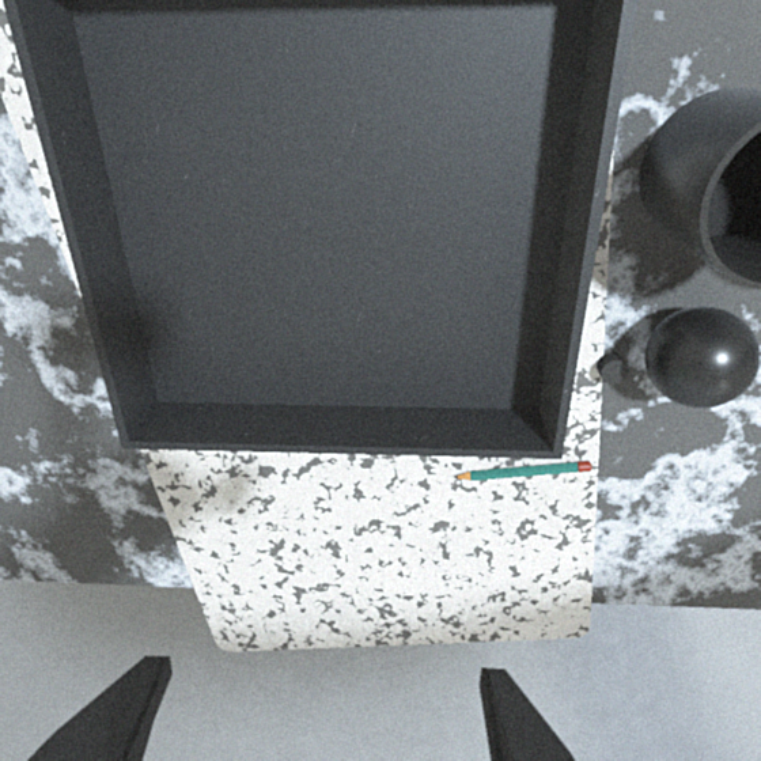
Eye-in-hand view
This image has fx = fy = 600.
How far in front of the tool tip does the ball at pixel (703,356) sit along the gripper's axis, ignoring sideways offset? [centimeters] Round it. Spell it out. nineteen centimetres
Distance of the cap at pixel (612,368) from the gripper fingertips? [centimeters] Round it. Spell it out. twenty-eight centimetres
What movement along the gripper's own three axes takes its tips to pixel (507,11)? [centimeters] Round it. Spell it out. seven centimetres right, sixteen centimetres up and twenty-three centimetres forward
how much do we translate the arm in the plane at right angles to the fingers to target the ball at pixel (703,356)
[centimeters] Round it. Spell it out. seventeen centimetres right and zero centimetres up
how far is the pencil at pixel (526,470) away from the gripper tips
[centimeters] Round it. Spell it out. twenty-nine centimetres
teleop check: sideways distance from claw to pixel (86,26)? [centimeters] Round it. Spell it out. fourteen centimetres left
